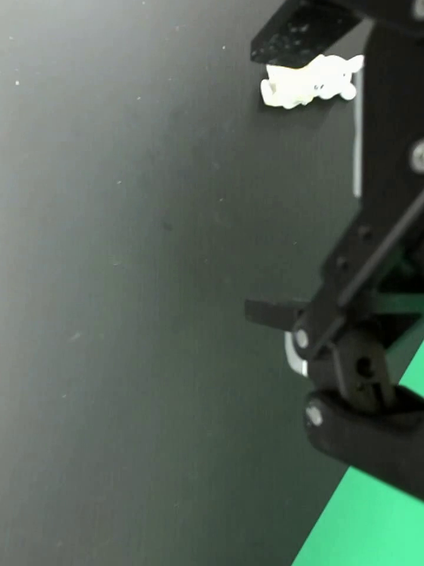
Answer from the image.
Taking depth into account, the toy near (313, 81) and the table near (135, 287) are 227 mm apart.
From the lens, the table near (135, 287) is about 366 mm away.
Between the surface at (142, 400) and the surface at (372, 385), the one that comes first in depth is the surface at (372, 385).
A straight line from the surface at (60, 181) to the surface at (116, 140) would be 53 mm long.
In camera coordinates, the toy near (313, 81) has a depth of 350 mm.
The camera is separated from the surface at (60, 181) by 324 mm.
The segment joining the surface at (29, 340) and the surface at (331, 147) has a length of 314 mm.
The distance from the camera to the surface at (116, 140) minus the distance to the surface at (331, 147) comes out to -70 mm.
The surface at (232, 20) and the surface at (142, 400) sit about 331 mm from each other.
